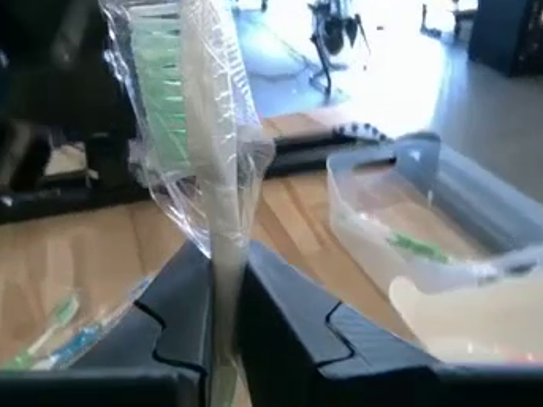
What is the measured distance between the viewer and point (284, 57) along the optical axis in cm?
367.2

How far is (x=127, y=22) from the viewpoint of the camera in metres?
0.097

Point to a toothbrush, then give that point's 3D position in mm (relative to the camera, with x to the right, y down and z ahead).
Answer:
(184, 87), at (-17, -22, 96)

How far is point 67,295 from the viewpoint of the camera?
484 millimetres

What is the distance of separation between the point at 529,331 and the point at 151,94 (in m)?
0.457

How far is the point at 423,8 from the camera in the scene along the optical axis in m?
4.017

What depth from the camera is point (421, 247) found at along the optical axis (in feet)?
1.803

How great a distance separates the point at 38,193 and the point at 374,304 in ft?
1.301

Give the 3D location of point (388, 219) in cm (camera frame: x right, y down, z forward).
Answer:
(12.6, 1.7, 60.1)

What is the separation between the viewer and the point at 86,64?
20.8 centimetres

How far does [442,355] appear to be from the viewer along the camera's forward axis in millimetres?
404

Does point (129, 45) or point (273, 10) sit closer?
point (129, 45)

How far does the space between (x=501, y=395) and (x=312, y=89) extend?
3.195 meters

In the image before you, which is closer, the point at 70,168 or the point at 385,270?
the point at 385,270

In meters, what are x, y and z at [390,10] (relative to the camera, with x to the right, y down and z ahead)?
(0.880, -1.461, 4.007)

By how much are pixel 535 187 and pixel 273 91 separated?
1.471 meters

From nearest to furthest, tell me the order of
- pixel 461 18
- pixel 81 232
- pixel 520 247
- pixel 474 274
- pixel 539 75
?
1. pixel 474 274
2. pixel 520 247
3. pixel 81 232
4. pixel 539 75
5. pixel 461 18

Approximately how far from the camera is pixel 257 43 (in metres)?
3.898
